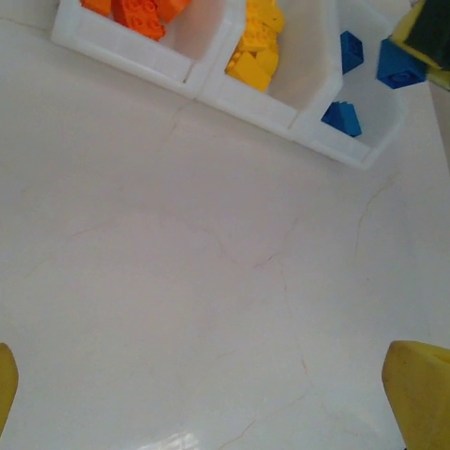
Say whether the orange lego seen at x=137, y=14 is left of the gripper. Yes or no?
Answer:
yes
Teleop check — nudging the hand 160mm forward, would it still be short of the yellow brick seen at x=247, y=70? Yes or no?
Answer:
yes
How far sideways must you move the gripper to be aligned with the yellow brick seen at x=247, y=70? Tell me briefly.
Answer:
Roughly 48mm to the right.
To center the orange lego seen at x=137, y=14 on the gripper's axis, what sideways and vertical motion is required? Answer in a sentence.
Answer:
It's 50mm to the left and 98mm up in the gripper's frame.
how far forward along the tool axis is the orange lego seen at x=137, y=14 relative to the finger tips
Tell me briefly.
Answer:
283mm more.
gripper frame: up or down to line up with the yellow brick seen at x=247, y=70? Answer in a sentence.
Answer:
Go up.
